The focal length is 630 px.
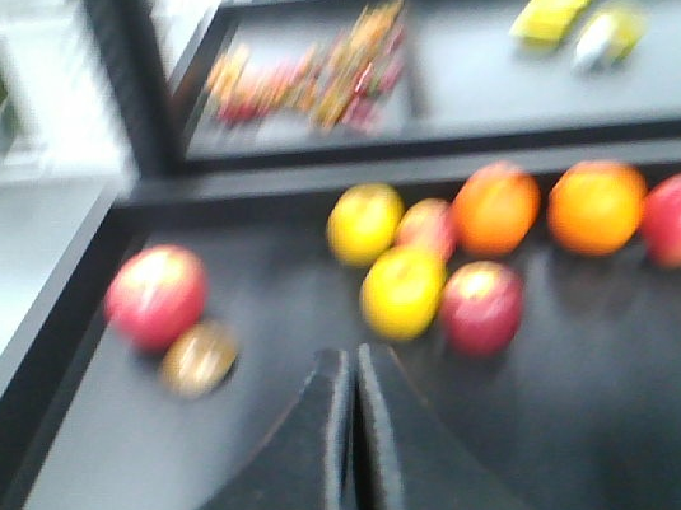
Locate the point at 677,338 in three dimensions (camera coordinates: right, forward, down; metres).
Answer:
(0.330, 0.620, 0.082)

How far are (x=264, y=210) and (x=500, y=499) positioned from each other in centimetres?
74.3

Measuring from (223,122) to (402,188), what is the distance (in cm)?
42.6

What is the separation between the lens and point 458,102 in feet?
3.474

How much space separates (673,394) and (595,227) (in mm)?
196

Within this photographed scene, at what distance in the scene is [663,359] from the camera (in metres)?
0.600

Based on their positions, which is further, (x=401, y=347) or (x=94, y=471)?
(x=401, y=347)

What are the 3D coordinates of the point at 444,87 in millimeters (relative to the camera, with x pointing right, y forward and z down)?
(184, 1106, -298)

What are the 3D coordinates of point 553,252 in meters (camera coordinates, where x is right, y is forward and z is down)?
(0.250, 0.741, -0.003)

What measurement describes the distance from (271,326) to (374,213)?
0.570 ft

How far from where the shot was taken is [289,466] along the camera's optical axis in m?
0.079

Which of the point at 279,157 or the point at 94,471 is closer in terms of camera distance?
the point at 94,471

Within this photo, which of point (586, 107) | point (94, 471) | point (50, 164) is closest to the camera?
point (94, 471)

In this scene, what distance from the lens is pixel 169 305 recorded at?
0.630 m

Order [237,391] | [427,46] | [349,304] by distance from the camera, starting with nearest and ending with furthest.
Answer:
1. [237,391]
2. [349,304]
3. [427,46]

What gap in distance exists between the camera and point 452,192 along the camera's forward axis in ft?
2.574

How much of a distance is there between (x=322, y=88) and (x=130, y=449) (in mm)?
726

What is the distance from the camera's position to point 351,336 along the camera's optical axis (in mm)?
661

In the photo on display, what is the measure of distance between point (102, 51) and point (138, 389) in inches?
14.94

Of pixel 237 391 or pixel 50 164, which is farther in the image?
pixel 50 164

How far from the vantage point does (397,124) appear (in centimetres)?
102.2

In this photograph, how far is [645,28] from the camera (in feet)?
3.969

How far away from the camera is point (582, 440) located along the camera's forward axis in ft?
1.768
